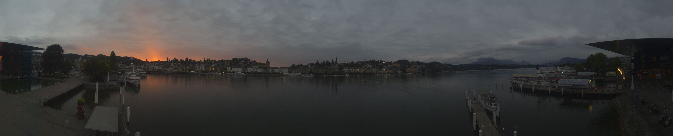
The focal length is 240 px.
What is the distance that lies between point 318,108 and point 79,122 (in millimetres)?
9249

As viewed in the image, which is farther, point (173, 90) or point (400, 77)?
point (400, 77)

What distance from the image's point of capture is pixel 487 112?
1125cm

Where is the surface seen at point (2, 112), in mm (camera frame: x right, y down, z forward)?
(-10050, 1330, 7164)

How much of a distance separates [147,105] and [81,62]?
58.2 meters

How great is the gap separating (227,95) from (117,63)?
76153 mm

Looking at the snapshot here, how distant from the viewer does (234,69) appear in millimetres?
78188

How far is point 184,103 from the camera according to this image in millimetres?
14203

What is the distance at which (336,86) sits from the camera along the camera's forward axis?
29.6m

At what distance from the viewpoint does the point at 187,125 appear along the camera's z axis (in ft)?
30.0

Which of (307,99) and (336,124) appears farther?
(307,99)

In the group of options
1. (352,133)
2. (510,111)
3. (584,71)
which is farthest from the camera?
(584,71)

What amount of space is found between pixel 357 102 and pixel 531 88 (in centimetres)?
1576

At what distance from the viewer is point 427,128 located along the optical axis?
9.34 m

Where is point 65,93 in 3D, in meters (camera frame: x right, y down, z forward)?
(-16.68, 1.58, 14.62)

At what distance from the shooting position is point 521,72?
77.2 meters

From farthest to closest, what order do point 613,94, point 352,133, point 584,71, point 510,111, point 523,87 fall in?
point 584,71 → point 523,87 → point 613,94 → point 510,111 → point 352,133

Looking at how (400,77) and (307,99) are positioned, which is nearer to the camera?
(307,99)

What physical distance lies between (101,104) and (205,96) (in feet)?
18.5

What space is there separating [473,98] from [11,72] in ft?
140

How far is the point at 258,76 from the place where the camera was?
5831 cm

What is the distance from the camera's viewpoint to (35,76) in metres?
25.6

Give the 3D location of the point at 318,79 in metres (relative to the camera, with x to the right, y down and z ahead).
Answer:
(-3.48, 2.28, 46.88)
